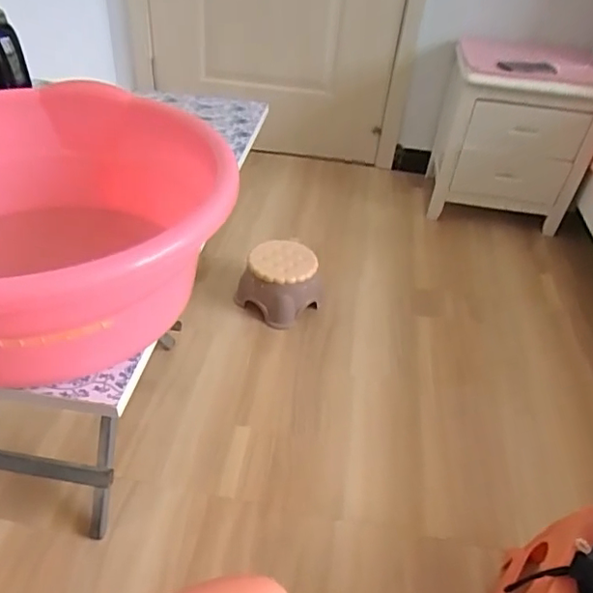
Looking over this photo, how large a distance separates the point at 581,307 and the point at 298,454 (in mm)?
1051

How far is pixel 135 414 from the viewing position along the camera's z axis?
1385 mm

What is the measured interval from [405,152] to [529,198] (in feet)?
1.655

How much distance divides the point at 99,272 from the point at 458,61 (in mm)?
1832

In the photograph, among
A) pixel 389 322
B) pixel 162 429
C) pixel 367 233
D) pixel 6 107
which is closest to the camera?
pixel 6 107

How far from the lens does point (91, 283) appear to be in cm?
37.8

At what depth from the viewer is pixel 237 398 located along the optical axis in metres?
1.224

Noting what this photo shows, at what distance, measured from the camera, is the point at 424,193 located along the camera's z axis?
2105 millimetres

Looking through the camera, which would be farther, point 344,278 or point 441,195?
point 441,195

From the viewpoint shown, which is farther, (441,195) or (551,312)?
(441,195)

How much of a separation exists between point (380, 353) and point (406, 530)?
23.88 inches

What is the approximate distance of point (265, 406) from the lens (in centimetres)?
122.0

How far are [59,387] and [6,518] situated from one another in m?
0.688

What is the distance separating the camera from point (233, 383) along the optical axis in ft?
4.113

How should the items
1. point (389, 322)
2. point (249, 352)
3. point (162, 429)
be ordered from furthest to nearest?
point (389, 322) > point (249, 352) > point (162, 429)

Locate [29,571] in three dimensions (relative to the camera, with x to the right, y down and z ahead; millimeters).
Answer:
(-501, 515, 948)

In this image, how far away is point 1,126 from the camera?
629 millimetres

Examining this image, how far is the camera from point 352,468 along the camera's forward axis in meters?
1.104

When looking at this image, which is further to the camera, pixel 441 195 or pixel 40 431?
pixel 441 195

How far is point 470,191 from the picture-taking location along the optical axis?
1.900m

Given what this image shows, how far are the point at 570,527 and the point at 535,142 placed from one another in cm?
129.1

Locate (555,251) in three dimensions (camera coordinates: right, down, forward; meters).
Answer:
(0.861, -0.144, 1.866)

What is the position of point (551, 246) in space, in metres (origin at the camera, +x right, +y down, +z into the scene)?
(0.863, -0.162, 1.900)
